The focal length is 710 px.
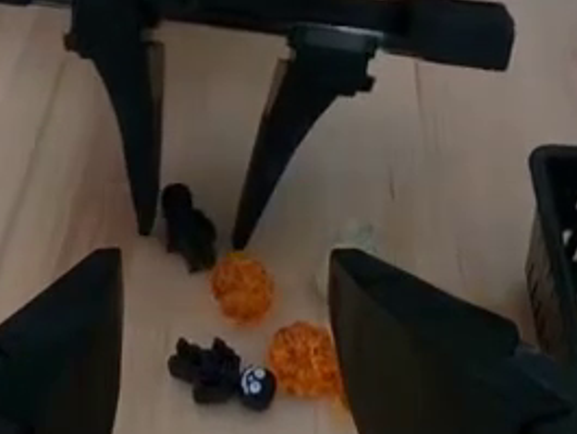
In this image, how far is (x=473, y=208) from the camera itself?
286mm

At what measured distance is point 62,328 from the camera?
2.95 inches

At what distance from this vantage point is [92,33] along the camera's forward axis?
0.218 meters

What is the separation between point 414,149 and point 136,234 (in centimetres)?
12.0

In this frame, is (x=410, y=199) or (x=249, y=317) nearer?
(x=249, y=317)

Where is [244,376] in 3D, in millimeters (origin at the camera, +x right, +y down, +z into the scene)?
(-15, 50, 226)

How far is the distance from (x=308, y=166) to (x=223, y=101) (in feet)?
0.167

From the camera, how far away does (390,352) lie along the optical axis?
8.8 cm

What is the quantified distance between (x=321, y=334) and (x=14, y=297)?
4.30 inches

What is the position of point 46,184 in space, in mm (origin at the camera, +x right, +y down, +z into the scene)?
(-98, -13, 275)

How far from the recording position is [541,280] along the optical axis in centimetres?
23.2

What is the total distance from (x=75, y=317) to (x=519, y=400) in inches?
1.79

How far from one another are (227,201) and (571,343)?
0.131 m

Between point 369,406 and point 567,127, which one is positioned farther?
point 567,127

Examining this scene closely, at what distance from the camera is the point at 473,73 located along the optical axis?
0.330m

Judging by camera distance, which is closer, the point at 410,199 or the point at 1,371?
the point at 1,371

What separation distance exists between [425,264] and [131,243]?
108mm

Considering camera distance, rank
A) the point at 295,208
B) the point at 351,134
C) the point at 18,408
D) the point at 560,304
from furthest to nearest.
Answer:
the point at 351,134, the point at 295,208, the point at 560,304, the point at 18,408

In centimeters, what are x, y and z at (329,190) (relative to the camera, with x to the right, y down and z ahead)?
(1.5, -1.1, 28.5)

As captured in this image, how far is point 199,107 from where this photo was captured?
0.305 metres

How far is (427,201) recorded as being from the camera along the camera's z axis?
0.285m

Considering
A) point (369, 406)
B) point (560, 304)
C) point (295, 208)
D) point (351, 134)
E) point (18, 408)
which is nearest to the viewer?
point (18, 408)

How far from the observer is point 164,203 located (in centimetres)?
26.7
